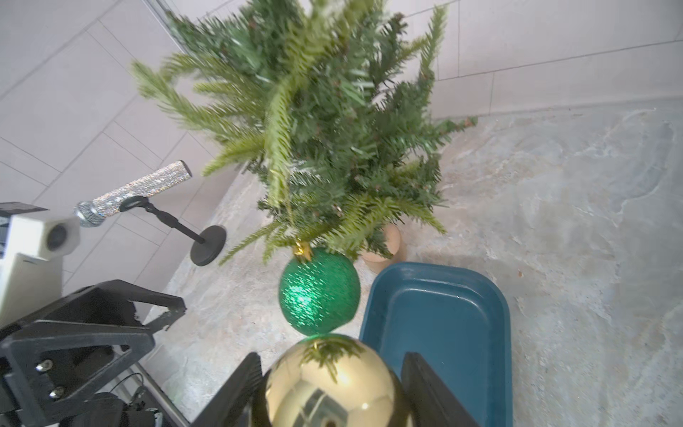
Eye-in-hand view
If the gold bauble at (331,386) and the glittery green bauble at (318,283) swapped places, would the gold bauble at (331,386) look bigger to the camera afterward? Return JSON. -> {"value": "no"}
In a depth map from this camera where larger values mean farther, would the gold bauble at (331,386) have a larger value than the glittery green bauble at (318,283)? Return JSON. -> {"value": "no"}
